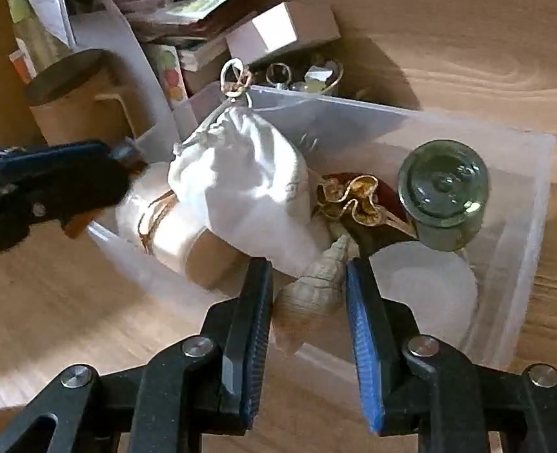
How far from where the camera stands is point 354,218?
8.01 inches

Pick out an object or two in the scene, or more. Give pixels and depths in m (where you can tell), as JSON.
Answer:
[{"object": "clear bin", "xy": [531, 209]}, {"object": "spiral seashell", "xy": [312, 293], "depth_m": 0.114}]

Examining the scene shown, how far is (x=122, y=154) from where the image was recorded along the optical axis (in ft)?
0.475

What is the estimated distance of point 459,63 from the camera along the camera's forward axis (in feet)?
0.934

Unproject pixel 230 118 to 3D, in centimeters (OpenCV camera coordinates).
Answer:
(-2.6, -5.6, 20.3)

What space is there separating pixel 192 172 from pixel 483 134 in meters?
0.163

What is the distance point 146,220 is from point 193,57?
147mm

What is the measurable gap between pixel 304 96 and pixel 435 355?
8.41 inches

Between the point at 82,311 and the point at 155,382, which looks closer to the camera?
the point at 155,382

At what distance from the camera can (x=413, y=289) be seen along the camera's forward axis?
189 mm

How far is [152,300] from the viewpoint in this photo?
0.826ft

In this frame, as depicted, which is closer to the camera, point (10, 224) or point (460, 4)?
point (10, 224)

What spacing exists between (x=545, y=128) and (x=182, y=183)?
29.4 cm

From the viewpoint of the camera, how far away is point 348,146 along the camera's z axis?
0.272 metres

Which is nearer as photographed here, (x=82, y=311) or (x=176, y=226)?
(x=176, y=226)

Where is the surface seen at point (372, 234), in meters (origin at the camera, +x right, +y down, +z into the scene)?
(0.050, 0.005, 0.211)

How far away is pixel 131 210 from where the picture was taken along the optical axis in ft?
0.770

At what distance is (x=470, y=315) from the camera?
6.78 inches
